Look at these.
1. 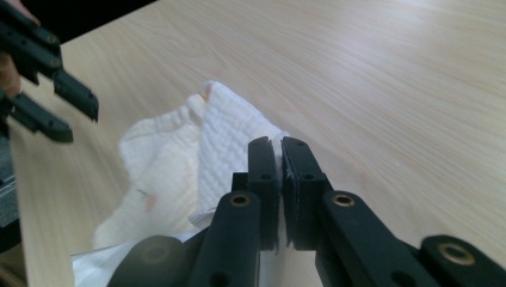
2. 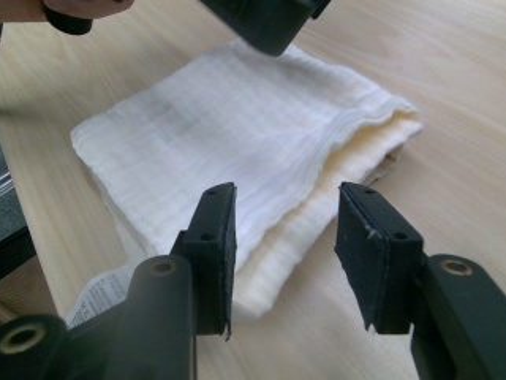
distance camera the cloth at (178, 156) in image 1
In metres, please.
That's 0.233 m.

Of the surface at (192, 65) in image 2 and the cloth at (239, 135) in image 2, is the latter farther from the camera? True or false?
false

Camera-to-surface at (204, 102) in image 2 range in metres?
Close to 0.203 m.

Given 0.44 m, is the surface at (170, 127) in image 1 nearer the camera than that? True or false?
true

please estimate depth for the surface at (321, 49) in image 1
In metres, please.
Its depth is about 0.316 m.

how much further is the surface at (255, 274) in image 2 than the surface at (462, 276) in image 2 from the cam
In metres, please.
0.075 m more distance.

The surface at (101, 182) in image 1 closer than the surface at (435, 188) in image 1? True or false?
false

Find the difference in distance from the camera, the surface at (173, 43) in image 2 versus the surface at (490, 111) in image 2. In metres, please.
0.096 m.

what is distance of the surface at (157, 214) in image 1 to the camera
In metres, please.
Roughly 0.208 m from the viewpoint.

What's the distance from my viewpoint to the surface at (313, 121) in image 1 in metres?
Around 0.248 m.

